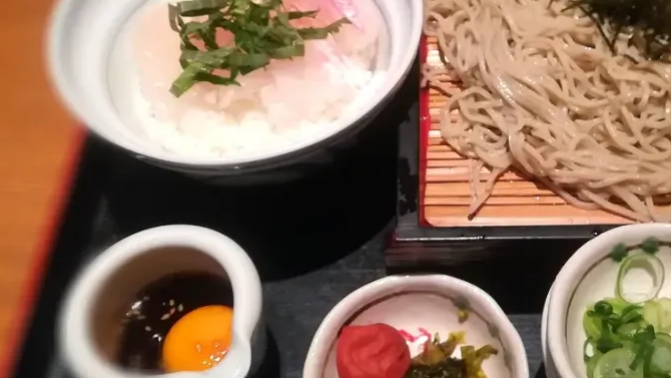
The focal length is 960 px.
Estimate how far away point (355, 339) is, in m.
0.349
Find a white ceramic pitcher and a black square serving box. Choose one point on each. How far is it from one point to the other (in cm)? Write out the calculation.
White ceramic pitcher: at (126, 285), depth: about 34.9 cm
Black square serving box: at (569, 238), depth: about 37.0 cm
Offset across the image: about 16.4 cm
Depth offset = 37.0 - 34.9 = 2.1 cm
Distance = sqrt(offset across the image^2 + depth offset^2) = sqrt(16.4^2 + 2.1^2) = 16.5 cm
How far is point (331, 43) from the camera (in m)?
0.400
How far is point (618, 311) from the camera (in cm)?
35.4
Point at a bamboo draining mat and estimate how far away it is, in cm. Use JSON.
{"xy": [544, 201], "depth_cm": 39.3}
